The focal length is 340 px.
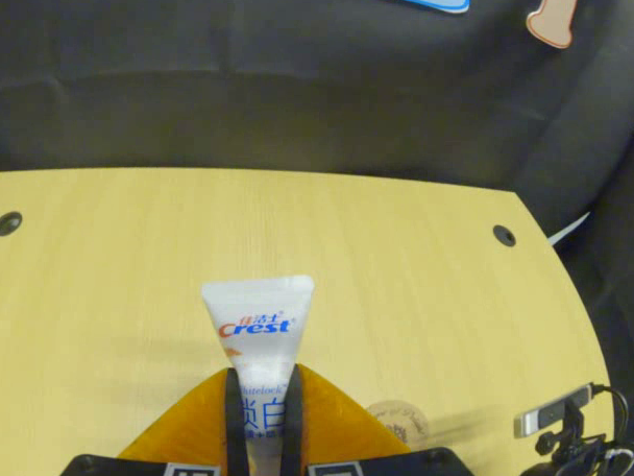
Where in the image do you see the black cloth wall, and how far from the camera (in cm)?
(261, 92), 52.4 cm

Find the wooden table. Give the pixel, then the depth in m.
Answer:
(82, 291), 0.360 m

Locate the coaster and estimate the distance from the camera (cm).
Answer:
(400, 420), 33.2 cm

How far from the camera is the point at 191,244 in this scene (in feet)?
1.52

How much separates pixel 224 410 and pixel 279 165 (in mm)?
588

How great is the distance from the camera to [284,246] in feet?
1.63

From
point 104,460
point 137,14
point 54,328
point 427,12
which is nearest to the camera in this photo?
point 104,460

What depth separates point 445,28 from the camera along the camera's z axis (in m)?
0.47

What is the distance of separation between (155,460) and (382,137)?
2.153ft

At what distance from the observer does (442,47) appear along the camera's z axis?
494mm

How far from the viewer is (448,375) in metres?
0.39

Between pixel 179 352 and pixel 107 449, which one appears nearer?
pixel 107 449

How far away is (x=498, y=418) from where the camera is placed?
34.5 cm

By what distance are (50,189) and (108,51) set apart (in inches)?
12.57

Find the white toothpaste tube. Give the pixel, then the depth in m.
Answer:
(258,329), 0.132 m

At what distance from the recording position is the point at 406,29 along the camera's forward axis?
0.47m

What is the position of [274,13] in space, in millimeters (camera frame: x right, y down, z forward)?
(-48, -413, 422)

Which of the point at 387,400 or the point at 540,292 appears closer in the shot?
the point at 387,400

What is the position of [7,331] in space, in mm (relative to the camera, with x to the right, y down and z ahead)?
(-398, 145, 280)

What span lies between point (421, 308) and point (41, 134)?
798 millimetres

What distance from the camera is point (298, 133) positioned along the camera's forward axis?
594 mm
